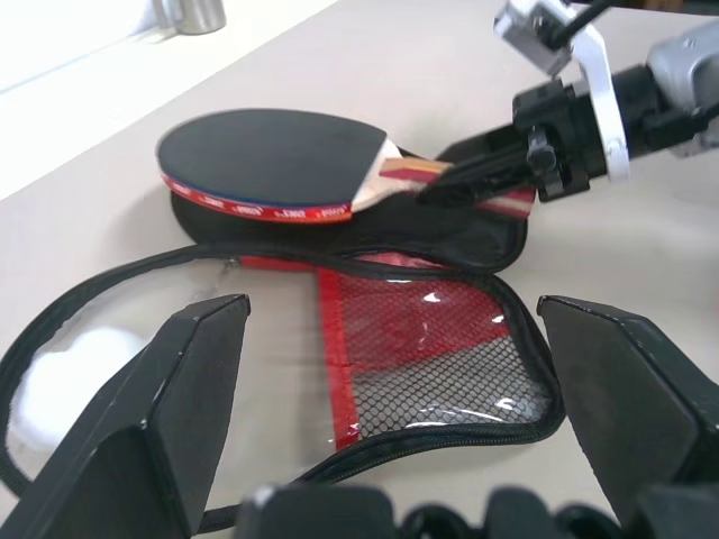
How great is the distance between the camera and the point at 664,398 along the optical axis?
0.06 metres

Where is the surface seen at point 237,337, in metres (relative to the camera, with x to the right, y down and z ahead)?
(-0.027, 0.014, 0.096)

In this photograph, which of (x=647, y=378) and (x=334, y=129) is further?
(x=334, y=129)

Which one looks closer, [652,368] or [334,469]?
[652,368]

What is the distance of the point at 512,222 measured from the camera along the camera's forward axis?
297 millimetres

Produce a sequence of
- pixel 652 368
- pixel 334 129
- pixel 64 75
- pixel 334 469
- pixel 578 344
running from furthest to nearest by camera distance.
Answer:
1. pixel 64 75
2. pixel 334 129
3. pixel 334 469
4. pixel 578 344
5. pixel 652 368

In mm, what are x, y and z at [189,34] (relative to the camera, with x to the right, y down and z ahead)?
(-263, -371, 670)

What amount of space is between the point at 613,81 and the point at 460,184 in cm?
9.0

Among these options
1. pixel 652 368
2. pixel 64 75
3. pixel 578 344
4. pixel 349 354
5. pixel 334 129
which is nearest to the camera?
pixel 652 368

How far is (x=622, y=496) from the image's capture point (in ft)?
0.24

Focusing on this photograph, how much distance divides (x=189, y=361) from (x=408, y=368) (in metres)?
0.18

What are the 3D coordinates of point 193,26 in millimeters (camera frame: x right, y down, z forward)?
(-256, -383, 669)

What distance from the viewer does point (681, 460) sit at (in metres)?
0.06

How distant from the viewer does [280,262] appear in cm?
29.0

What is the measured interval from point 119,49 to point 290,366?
63.6 centimetres

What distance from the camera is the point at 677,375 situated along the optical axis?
0.06 meters

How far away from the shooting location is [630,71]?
0.711 feet

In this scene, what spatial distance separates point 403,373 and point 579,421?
0.15m

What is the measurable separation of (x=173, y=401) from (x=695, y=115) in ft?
0.81

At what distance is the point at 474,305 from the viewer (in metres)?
0.26

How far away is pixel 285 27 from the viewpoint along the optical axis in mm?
654

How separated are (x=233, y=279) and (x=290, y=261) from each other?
40 mm
